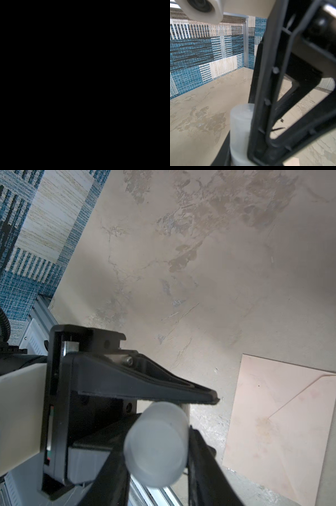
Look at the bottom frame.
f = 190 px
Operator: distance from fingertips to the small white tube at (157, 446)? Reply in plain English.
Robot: The separation between the fingertips and the small white tube at (157, 446) measures 0.021 m.
